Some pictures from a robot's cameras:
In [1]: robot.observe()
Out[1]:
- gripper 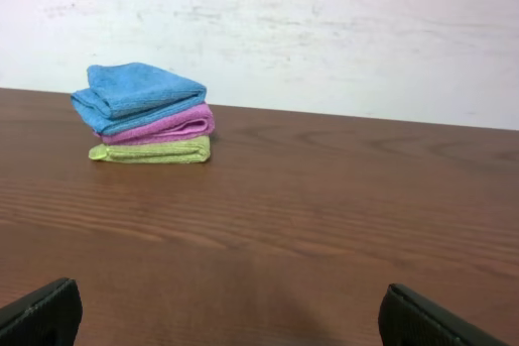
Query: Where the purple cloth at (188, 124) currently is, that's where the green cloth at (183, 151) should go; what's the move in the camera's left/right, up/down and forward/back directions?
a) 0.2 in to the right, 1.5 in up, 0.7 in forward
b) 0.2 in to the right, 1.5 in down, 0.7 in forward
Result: a)
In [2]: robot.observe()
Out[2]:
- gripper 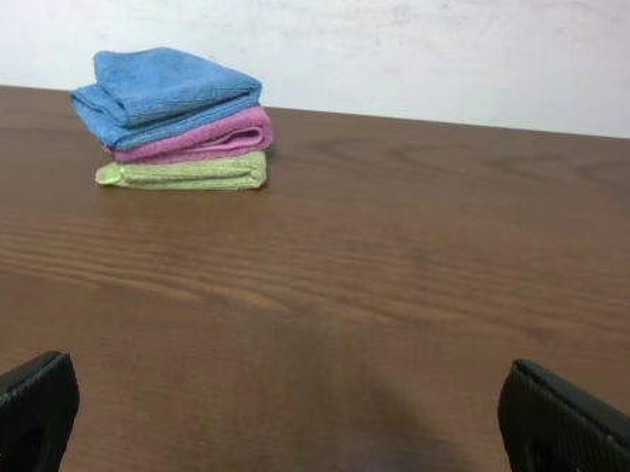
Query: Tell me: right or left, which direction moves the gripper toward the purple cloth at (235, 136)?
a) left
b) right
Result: a)
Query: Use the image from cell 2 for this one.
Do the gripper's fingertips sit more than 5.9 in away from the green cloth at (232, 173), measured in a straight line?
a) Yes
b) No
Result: a)
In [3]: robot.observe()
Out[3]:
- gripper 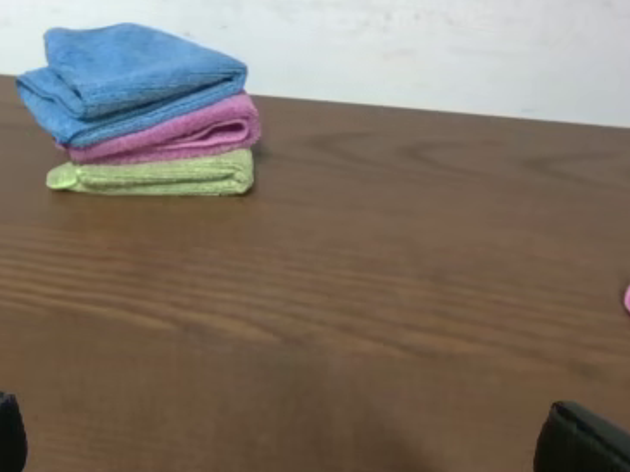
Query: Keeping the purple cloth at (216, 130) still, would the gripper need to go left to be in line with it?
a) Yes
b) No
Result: a)
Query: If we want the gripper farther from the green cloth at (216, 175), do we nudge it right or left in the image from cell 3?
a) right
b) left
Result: a)
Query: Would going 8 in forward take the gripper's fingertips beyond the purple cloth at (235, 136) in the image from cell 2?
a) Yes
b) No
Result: b)
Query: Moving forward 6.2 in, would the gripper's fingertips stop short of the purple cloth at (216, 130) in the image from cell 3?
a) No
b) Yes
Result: b)
